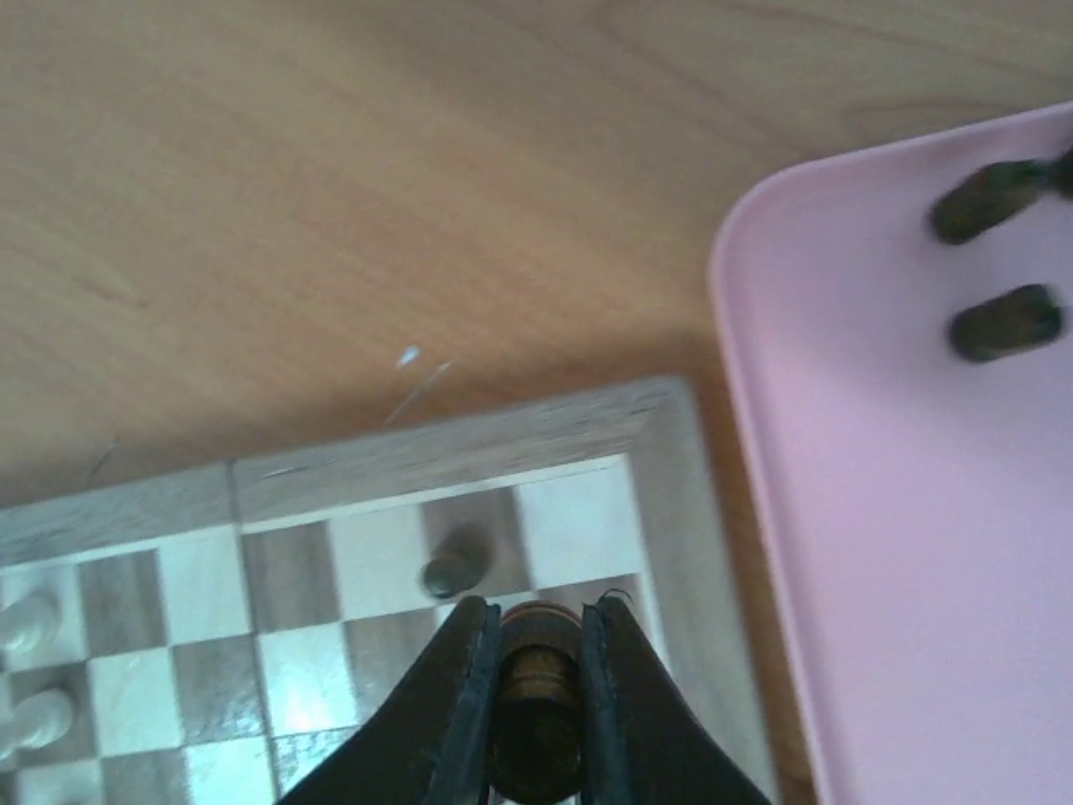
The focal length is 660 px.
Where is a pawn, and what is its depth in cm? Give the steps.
Pixel: (31, 619)
Opposite edges: (30, 594), (30, 649)
Apparent size = 649 - 594 = 55 px
Real size ~ 1.7 cm
Depth = focal length * real size / apparent size = 660 * 1.7 / 55 = 20.4 cm
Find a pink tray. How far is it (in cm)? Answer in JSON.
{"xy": [911, 468], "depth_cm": 19.7}
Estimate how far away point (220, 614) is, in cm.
20.2
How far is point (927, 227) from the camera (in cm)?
20.1
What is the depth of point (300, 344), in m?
0.23
